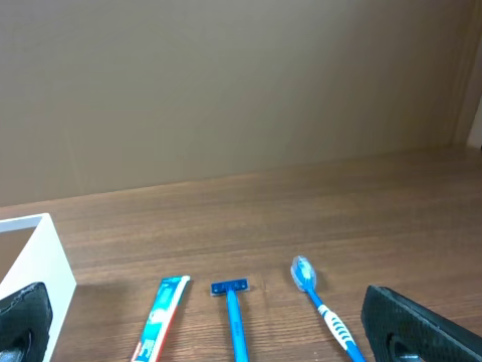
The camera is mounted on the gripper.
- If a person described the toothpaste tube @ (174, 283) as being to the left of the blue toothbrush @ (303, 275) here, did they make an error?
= no
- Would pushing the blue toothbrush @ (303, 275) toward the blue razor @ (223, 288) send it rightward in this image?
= no
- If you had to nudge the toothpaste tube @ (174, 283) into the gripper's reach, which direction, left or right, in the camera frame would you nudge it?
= right
